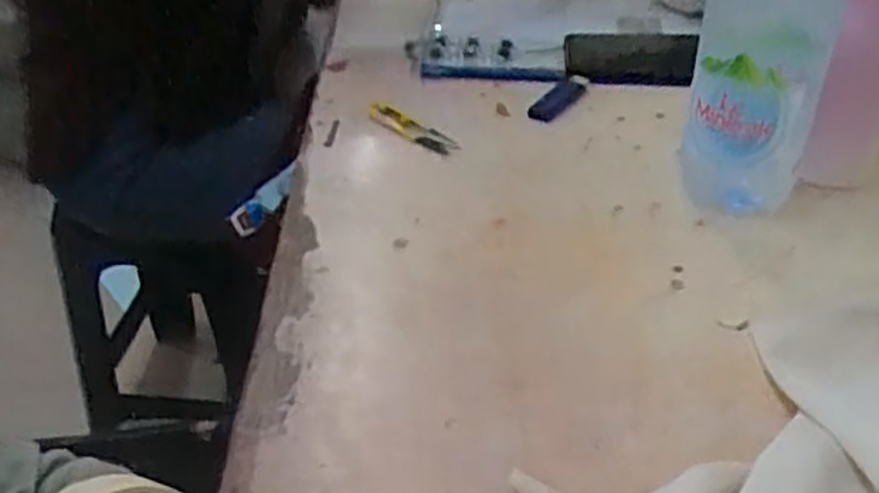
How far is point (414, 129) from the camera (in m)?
0.71
